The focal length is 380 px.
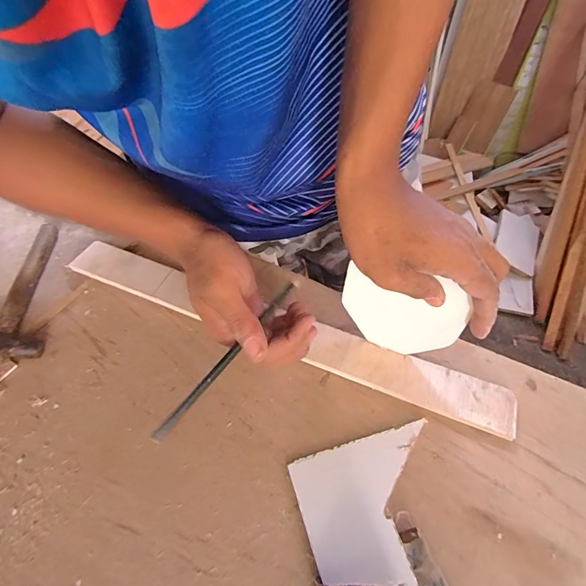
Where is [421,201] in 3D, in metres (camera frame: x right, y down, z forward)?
(0.087, -0.062, 0.256)

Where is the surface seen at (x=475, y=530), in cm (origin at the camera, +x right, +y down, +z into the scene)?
(14.0, 18.2, 28.6)

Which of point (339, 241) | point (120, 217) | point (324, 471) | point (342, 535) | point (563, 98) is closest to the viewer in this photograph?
point (342, 535)

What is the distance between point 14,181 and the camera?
1.126ft

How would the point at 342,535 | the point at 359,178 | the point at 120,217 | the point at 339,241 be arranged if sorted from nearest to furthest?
1. the point at 359,178
2. the point at 342,535
3. the point at 120,217
4. the point at 339,241

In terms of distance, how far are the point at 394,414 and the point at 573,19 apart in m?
1.982

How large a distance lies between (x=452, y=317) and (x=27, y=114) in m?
0.423

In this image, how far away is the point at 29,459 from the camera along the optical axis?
31.1 centimetres

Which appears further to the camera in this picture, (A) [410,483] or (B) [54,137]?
(B) [54,137]

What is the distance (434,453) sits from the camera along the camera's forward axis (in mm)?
323

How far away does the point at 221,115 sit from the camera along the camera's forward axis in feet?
0.735

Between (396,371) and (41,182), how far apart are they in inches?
14.52

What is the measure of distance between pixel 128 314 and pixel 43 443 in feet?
0.474

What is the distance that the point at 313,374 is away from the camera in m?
0.369

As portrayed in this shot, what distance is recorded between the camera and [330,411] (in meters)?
0.345

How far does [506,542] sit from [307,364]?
209mm

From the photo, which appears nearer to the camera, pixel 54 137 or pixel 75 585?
pixel 75 585

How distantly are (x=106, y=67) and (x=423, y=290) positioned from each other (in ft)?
0.812

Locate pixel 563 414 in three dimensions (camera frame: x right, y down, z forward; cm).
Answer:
(25.1, 11.3, 34.9)

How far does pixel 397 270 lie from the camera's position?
25.7 centimetres

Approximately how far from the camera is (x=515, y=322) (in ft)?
4.626

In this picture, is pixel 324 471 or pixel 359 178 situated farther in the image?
pixel 324 471

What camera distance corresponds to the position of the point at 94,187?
338 millimetres
